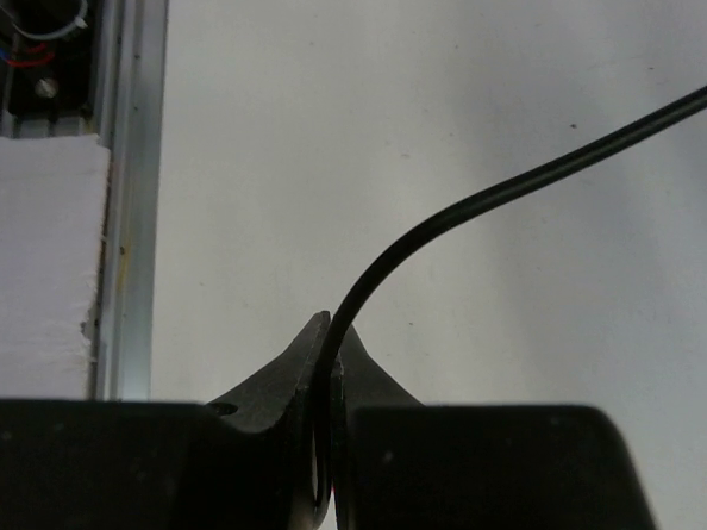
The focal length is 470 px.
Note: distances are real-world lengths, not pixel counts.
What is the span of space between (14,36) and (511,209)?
1.523 feet

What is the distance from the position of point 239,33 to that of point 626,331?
0.412m

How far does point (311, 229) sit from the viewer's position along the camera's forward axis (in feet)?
1.197

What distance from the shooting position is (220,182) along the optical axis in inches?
14.90

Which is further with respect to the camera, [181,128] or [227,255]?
[181,128]

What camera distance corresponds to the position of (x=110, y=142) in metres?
0.393

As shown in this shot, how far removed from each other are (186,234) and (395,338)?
7.12 inches

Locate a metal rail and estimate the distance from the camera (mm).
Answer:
(130,184), 384 mm

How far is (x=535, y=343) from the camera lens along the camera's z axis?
33.6 centimetres

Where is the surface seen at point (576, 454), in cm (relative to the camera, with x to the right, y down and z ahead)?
(1.5, 1.3, 3.2)

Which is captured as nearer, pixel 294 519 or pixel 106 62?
pixel 294 519

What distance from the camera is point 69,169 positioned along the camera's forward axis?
0.380 m

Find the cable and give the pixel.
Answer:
[468,213]

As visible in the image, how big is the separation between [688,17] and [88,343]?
0.591m

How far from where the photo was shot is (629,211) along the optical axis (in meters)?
0.371

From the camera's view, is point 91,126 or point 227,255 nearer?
point 227,255

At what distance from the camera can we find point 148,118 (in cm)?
40.4

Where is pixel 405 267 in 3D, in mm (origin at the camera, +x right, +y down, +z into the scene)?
(39, 2, 355)

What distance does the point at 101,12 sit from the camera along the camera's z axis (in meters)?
0.437
